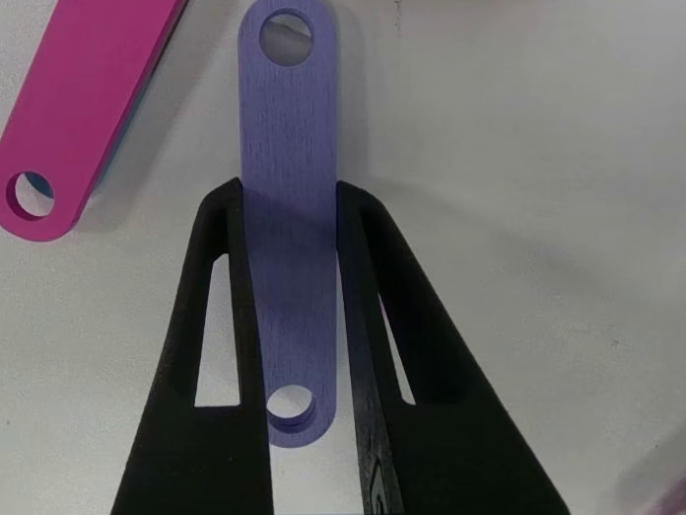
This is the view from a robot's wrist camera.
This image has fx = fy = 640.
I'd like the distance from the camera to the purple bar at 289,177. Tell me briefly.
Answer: Somewhere near 114 mm.
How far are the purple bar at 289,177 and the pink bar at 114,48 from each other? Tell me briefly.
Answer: Looks like 40 mm.
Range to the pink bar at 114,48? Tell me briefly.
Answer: Estimated at 110 mm.
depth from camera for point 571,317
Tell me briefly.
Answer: About 140 mm from the camera.
